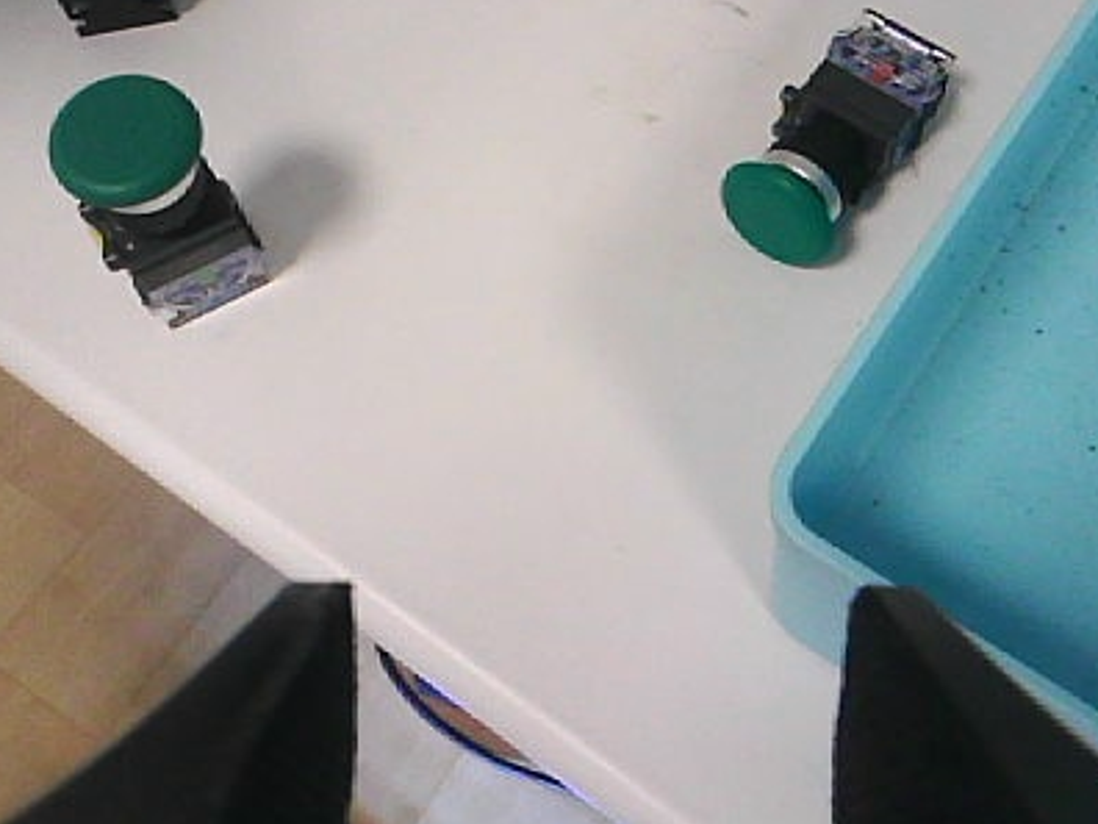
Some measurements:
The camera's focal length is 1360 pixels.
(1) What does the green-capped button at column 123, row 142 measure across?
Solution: 3.7 cm.
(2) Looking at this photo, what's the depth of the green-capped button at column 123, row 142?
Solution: 34.1 cm.
